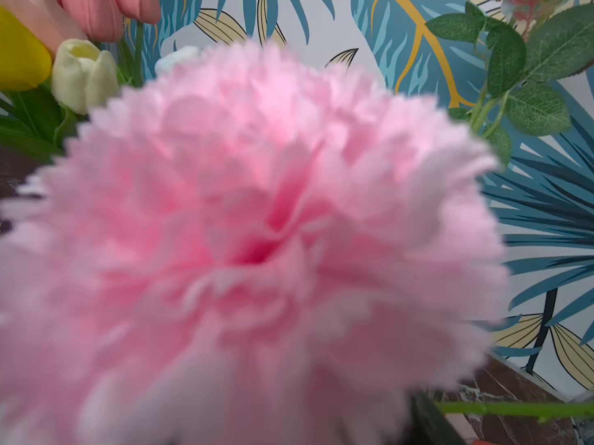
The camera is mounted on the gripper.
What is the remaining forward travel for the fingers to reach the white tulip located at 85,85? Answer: Around 12.3 centimeters to go.
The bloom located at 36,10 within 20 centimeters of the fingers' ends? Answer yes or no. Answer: no
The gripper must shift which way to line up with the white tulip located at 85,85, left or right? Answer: Left!
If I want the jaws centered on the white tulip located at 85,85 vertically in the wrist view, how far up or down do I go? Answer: I'd say 8.5 centimeters up.
